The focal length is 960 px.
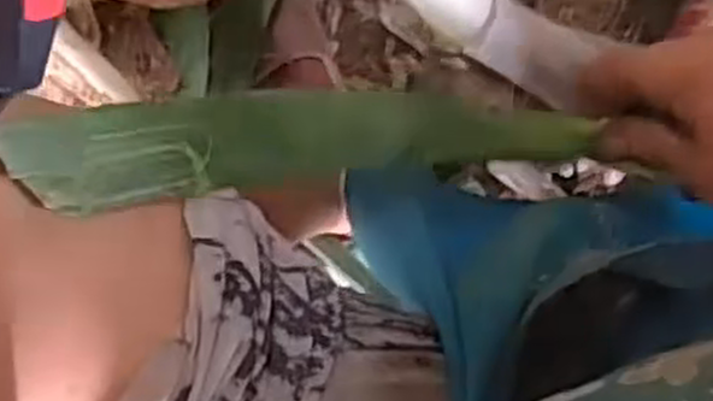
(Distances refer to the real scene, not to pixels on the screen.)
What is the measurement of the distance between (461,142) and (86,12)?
31.1 cm

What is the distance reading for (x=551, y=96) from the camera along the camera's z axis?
0.41 meters

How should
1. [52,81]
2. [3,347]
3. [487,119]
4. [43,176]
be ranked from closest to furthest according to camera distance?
[3,347], [43,176], [487,119], [52,81]

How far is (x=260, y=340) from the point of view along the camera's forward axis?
354 millimetres

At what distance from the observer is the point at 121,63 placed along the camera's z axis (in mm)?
660

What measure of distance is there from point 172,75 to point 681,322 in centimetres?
37.9

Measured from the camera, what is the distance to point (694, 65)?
0.38 metres

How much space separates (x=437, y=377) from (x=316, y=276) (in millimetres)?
69

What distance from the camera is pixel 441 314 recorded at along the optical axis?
1.456ft

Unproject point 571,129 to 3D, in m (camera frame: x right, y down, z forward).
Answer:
(0.094, -0.031, 0.421)

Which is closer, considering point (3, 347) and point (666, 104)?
point (3, 347)

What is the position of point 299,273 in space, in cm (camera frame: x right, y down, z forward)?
(-2.3, 3.0, 39.1)

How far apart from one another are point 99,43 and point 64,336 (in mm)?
365

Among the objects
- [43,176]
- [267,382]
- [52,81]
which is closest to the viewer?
[43,176]

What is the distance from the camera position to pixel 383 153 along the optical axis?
0.42 metres

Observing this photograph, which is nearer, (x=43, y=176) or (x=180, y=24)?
(x=43, y=176)

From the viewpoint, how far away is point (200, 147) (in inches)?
14.74

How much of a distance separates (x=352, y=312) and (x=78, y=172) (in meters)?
0.14

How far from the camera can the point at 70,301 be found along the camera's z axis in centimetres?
31.5

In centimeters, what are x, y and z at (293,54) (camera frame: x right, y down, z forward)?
(-4.4, -10.2, 67.2)

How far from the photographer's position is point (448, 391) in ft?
1.34

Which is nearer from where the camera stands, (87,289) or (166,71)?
(87,289)

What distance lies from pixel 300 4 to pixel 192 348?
1.428 feet
